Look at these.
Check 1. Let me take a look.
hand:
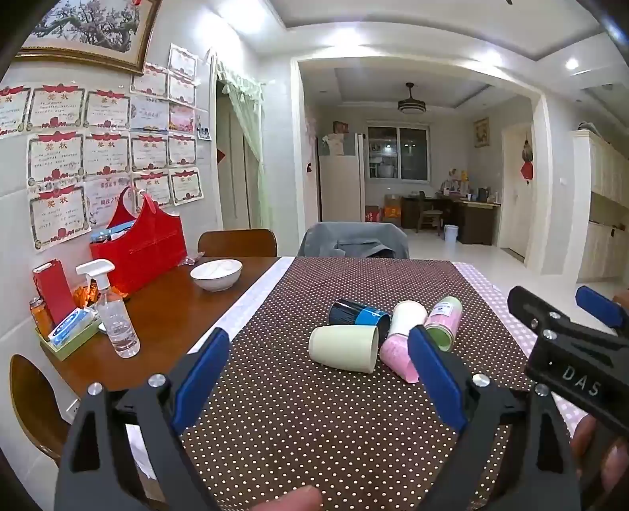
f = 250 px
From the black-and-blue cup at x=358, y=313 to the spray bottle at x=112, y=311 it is 19.5 inches.
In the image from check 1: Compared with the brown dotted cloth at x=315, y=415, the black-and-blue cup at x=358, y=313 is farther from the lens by 5.9 inches.
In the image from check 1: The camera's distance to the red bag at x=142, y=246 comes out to 28.9 inches.
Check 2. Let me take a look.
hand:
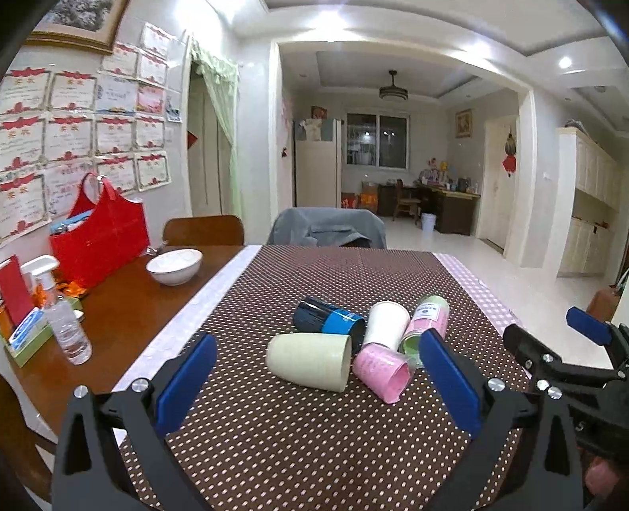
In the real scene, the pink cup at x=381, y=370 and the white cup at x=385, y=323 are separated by 3.7 inches, point to point.
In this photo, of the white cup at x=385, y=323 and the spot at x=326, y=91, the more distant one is the spot at x=326, y=91.
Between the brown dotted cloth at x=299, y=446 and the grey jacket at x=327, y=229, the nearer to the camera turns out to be the brown dotted cloth.
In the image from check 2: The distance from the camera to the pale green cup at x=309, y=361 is 11.0 inches.
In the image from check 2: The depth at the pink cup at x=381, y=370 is 10.7 inches.
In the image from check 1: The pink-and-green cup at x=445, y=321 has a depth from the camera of 14.9 inches.
